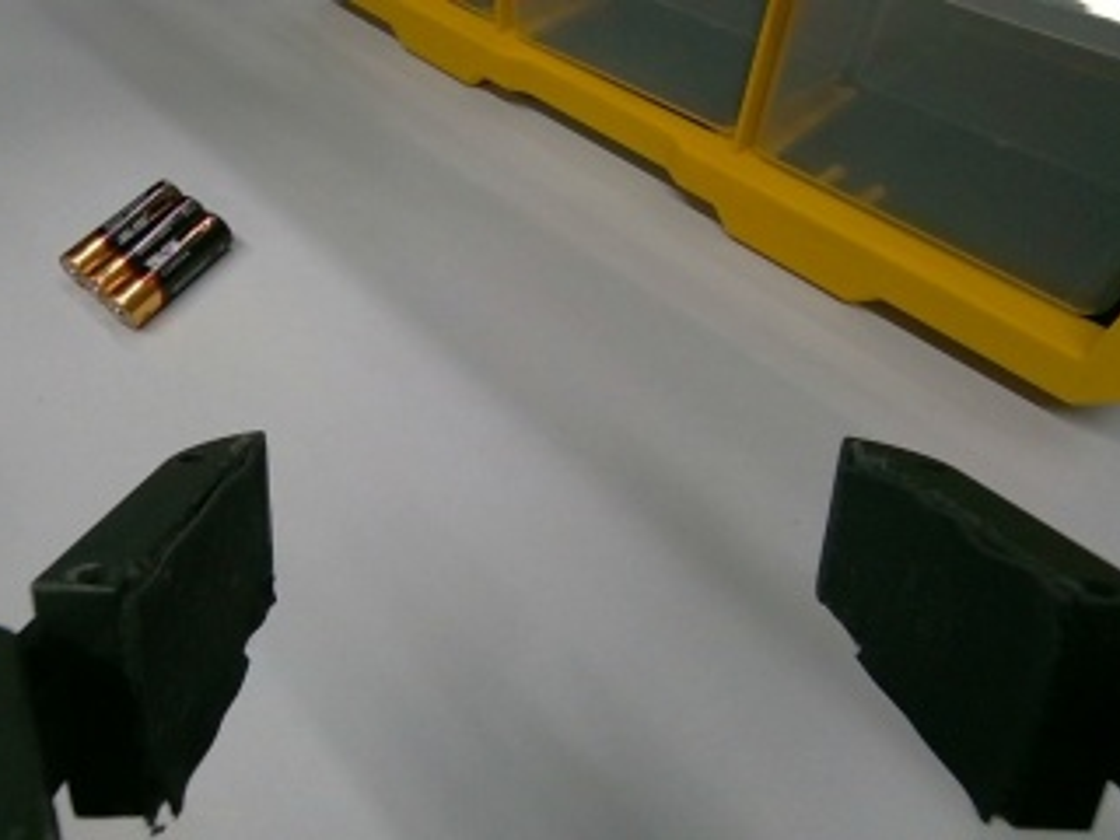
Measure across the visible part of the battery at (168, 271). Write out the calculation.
Actual size ≈ 4.9 cm
Edge pixels: (119, 316), (223, 221)
Size in pixels = √((223 - 119)² + (316 - 221)²) = 141 px
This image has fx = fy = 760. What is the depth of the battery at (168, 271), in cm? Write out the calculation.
Depth = focal length × actual size / size in pixels = 760 × 4.9 / 141 = 26.4 cm
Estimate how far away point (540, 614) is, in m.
0.19
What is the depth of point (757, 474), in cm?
21.0
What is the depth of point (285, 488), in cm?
21.5
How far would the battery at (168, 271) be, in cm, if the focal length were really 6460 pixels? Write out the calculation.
Depth = focal length × actual size / size in pixels = 6460 × 4.9 / 141 = 224.5 cm
